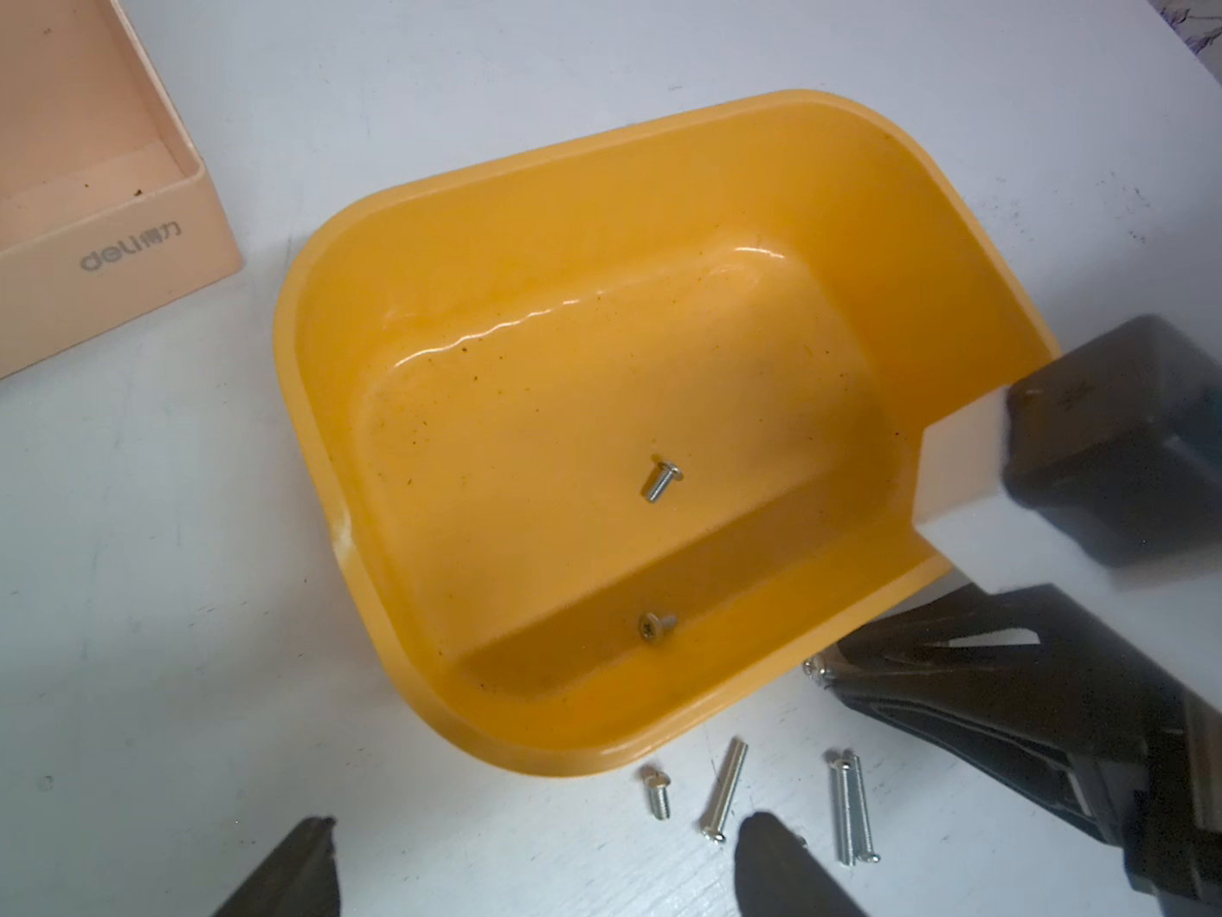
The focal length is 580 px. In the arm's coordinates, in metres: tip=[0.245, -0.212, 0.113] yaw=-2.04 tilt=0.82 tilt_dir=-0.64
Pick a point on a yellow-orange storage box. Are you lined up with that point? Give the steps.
Yellow-orange storage box: pixel (299, 358)
Spot straight below the gripper: (487, 784)
Error right in the picture ≈ -0.059 m
Error up in the picture ≈ 0.103 m
Picture right, in the arm's axes = (cos(yaw), sin(yaw)) = (cos(-2.04), sin(-2.04)) = (-0.452, -0.892)
Picture up, in the arm's axes = (-sin(yaw), cos(yaw)) = (0.892, -0.452)
Move = error right × picture right + error up × picture up = -0.059 × (-0.452, -0.892) + 0.103 × (0.892, -0.452) = (0.119, 0.006) m
Target = tip + move = (0.245, -0.212) + (0.119, 0.006) = (0.364, -0.206) m
Distance to move = √(0.119² + 0.006²) = 0.119 m
Lined up (within 0.02 m)? 0.119 ≥ 0.02, so no
